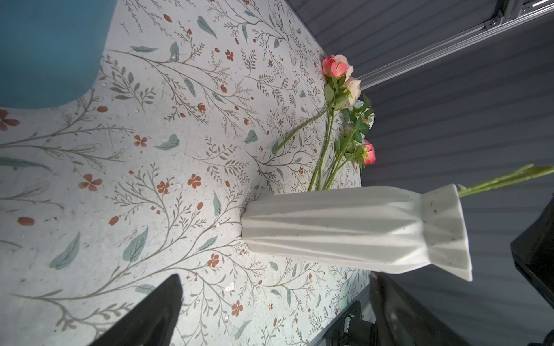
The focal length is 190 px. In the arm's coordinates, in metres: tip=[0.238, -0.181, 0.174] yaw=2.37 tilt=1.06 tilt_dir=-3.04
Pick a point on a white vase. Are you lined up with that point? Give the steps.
White vase: at (379, 228)
Spot straight below the gripper: (152, 258)
Offset right in the picture ≈ 0.109 m
Offset up in the picture ≈ 0.025 m
Picture right, in the arm's axes = (cos(yaw), sin(yaw)) = (cos(2.37), sin(2.37)) = (-0.717, 0.697)
Picture up, in the arm's axes = (-sin(yaw), cos(yaw)) = (-0.697, -0.717)
Move = offset right * picture right + offset up * picture up = 0.109 * (-0.717, 0.697) + 0.025 * (-0.697, -0.717) = (-0.096, 0.058) m
New position = tip + move = (0.238, -0.181) + (-0.096, 0.058) = (0.142, -0.123) m
Length of the move = sqrt((-0.096)^2 + 0.058^2) = 0.112 m
Lined up (within 0.02 m)? 0.112 >= 0.02, so no
